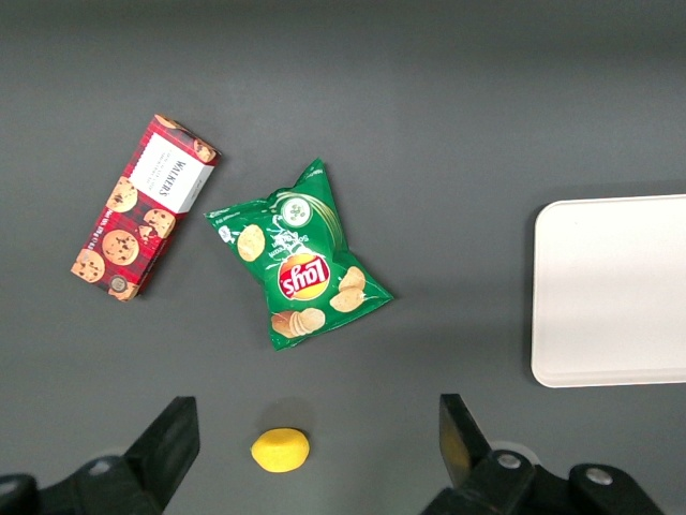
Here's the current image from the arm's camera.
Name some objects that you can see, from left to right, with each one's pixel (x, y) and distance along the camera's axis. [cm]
- red cookie box: [169, 165], 48.3 cm
- yellow lemon: [278, 450], 55.7 cm
- green chip bag: [292, 240], 49.8 cm
- white tray: [609, 293], 55.4 cm

